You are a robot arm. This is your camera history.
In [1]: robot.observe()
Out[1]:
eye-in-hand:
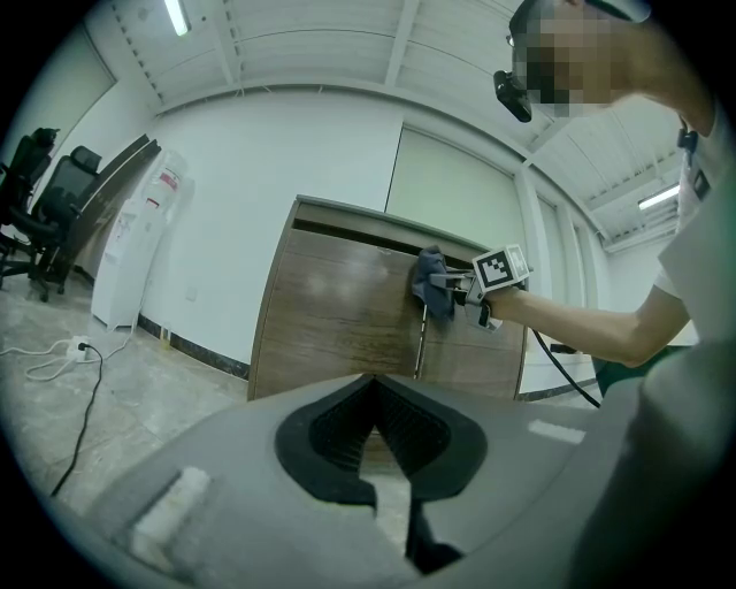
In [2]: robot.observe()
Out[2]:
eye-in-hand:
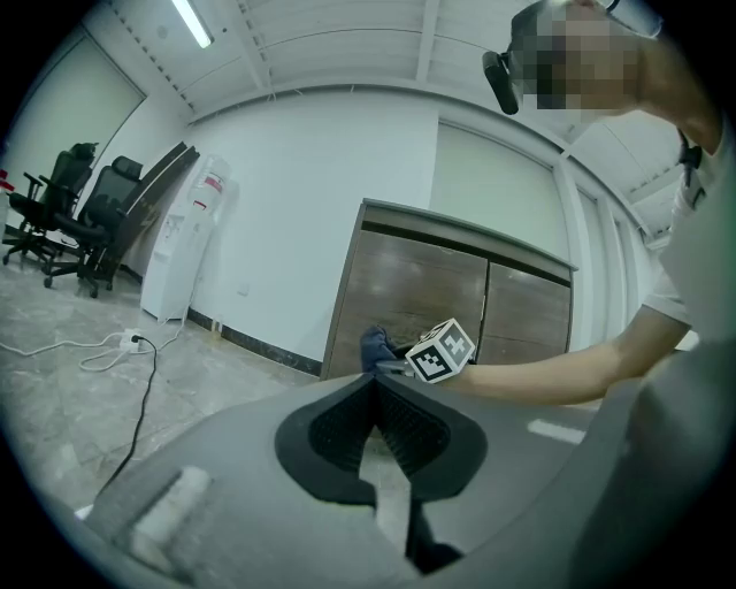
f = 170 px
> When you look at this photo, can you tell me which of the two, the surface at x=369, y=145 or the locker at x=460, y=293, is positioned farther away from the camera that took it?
The farther one is the surface at x=369, y=145.
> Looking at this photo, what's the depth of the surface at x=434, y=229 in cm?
About 43.2 cm.
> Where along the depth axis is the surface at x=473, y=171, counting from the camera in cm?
Somewhere near 119.7 cm.
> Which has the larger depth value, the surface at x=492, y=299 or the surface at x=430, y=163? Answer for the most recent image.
The surface at x=430, y=163 is deeper.
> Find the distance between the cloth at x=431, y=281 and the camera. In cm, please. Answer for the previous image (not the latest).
The cloth at x=431, y=281 sits about 37.5 cm away.
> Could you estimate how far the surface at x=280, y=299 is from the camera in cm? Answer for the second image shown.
I'd estimate 97.5 cm.
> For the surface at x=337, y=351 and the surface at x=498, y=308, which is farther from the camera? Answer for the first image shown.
I think the surface at x=337, y=351.
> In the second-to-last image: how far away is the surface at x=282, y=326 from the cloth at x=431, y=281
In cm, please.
Roughly 34.6 cm.
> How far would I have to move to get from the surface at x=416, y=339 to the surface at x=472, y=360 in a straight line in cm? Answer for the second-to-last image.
Just about 17.6 cm.
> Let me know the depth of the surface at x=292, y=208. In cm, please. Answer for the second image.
Close to 104.7 cm.
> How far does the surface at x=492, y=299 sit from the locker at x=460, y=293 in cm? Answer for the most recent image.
Estimated: 9.8 cm.
